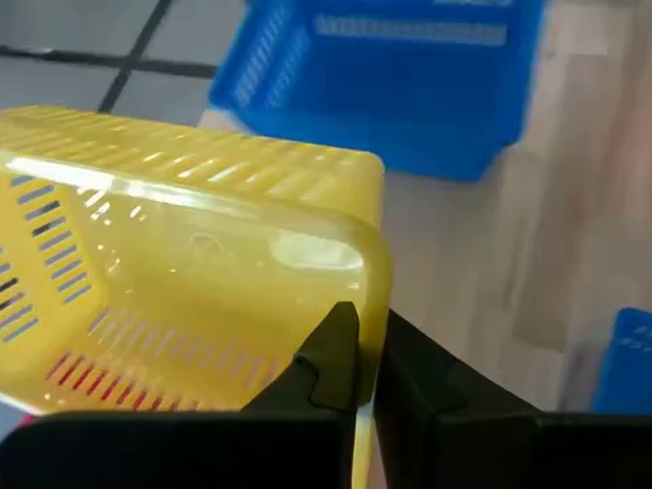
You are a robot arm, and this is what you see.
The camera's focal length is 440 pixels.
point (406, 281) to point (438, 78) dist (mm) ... 207
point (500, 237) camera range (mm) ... 371
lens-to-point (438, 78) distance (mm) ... 431
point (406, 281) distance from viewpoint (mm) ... 375
